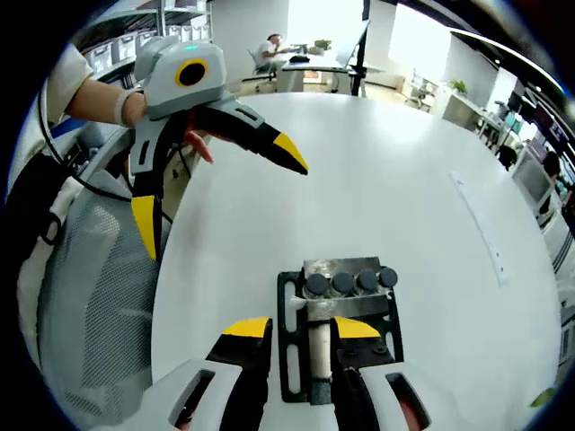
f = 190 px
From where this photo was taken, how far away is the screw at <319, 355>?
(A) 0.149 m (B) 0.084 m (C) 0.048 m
A
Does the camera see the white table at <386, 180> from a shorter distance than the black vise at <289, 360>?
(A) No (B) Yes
A
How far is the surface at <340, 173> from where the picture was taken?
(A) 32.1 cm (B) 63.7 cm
A
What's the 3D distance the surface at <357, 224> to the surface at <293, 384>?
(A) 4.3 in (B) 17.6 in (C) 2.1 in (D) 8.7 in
D
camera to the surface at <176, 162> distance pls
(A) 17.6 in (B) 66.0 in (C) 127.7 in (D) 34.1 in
B
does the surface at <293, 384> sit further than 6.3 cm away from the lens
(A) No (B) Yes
B
